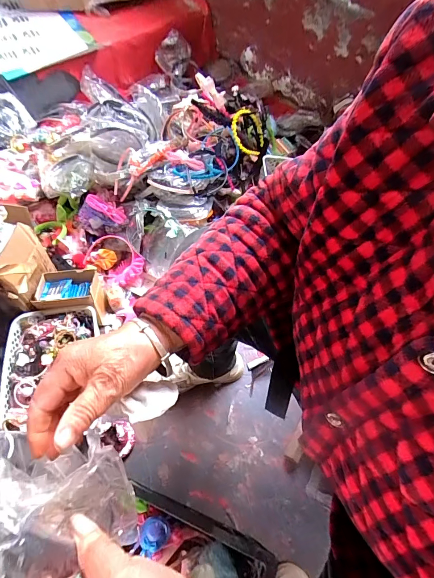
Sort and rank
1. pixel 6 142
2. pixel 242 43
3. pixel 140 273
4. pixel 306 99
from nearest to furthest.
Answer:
pixel 140 273 → pixel 6 142 → pixel 306 99 → pixel 242 43

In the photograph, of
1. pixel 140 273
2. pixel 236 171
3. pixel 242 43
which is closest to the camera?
pixel 140 273

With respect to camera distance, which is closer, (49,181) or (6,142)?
(49,181)

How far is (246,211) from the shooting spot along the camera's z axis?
1.179 ft

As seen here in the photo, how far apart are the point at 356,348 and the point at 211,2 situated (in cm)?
164.9

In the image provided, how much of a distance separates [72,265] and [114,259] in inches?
4.78

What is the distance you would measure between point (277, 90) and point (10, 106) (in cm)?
103.6

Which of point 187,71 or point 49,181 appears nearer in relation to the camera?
point 49,181

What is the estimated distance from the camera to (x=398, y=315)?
215mm

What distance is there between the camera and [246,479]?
0.718 metres

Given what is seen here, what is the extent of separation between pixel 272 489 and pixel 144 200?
2.611 feet

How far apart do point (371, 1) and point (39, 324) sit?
1375mm

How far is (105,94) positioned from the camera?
1390 millimetres

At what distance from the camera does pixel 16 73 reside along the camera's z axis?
1.250 meters

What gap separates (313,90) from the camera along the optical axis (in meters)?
1.341

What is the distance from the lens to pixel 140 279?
0.935 metres

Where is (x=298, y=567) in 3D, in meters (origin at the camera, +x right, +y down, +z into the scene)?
(0.150, 0.517, 0.625)

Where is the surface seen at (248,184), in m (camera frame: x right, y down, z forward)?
(0.099, -0.330, 1.067)

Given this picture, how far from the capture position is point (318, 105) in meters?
1.347

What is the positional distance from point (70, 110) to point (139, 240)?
0.724m

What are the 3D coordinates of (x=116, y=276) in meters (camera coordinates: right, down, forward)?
(-0.274, -0.034, 0.925)

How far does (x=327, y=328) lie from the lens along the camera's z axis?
27.8 cm

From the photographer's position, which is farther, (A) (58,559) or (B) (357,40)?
(B) (357,40)
